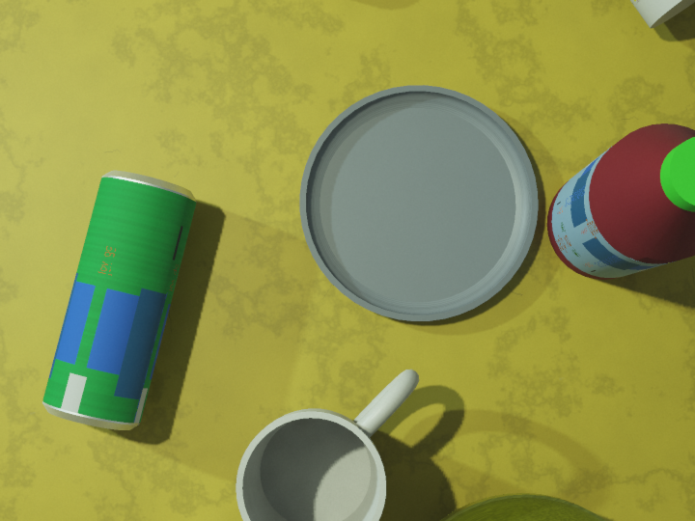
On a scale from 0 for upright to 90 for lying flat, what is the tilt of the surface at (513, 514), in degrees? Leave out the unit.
44
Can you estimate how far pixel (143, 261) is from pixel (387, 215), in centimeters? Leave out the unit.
14.2
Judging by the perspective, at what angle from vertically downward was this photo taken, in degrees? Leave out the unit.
5
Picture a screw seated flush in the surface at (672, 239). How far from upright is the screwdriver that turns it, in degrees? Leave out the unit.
62
